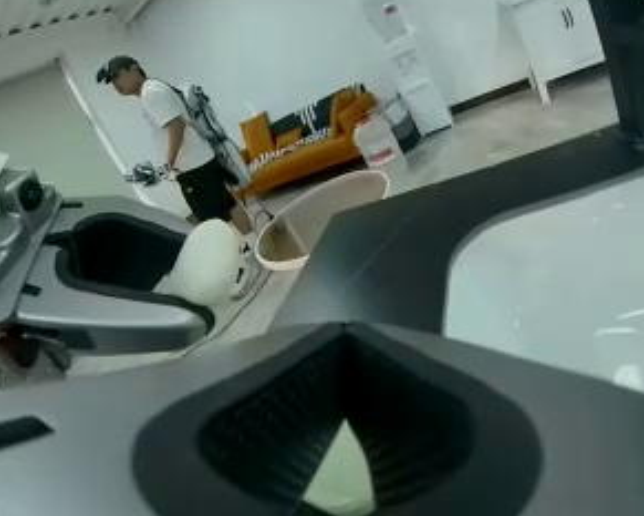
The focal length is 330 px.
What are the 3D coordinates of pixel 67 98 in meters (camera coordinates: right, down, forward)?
(-2.724, -1.471, 2.767)

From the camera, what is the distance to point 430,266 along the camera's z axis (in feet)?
0.951

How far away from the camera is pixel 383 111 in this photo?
218.6cm

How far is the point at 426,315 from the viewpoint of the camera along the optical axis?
252 mm

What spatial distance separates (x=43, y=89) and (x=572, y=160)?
13.594ft

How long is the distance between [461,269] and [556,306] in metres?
0.097

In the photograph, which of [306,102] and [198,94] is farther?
[306,102]

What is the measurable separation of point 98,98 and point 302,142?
91.82 inches

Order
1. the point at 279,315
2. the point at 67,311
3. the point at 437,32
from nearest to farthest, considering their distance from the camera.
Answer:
1. the point at 67,311
2. the point at 279,315
3. the point at 437,32

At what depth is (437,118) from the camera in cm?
236.2

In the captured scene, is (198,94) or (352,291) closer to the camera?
(352,291)

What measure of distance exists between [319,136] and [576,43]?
7.334 ft

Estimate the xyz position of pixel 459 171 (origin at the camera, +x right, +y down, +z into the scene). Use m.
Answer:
(0.809, -0.480, 1.805)

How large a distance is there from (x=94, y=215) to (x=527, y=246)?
340mm

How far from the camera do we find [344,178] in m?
1.489

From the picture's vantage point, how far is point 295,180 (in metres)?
3.206

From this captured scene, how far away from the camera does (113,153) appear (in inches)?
125.38

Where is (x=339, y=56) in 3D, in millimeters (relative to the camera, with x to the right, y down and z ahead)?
(138, -1756, 2552)

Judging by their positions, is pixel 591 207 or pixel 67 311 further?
pixel 591 207

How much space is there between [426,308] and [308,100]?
314.0 cm

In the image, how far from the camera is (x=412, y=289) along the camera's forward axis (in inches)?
11.10

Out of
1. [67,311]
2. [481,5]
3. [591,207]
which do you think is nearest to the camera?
[67,311]

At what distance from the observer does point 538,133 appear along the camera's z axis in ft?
5.249
